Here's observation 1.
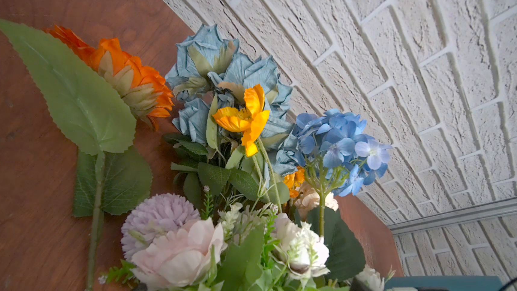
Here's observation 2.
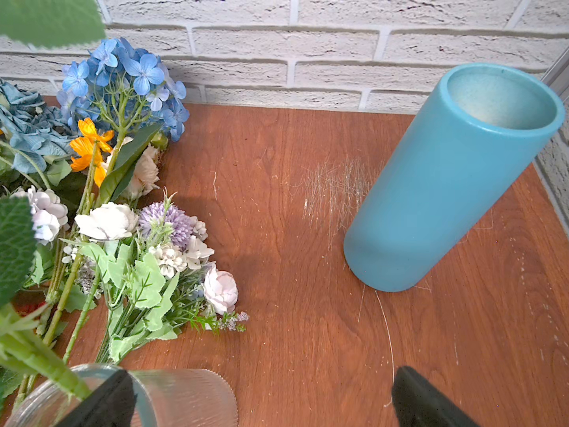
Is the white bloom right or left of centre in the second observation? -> left
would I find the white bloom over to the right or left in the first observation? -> left
